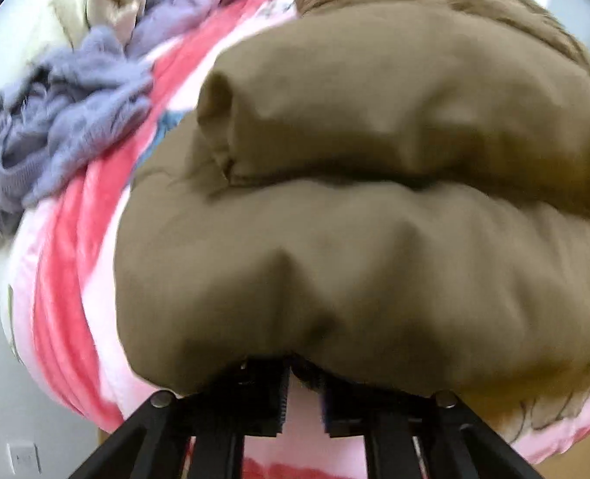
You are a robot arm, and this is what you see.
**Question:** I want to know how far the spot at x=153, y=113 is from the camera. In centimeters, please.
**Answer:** It's roughly 25.0 centimeters from the lens.

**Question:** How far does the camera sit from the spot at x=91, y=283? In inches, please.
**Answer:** Around 6.7 inches.

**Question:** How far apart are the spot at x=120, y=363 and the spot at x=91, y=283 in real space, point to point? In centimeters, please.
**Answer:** It's about 7.0 centimeters.

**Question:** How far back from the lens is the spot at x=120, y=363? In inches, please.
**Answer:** The depth is 6.0 inches.

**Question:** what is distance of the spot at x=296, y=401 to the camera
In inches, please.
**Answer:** Close to 5.5 inches.

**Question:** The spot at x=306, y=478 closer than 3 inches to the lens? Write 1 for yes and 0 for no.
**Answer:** 0

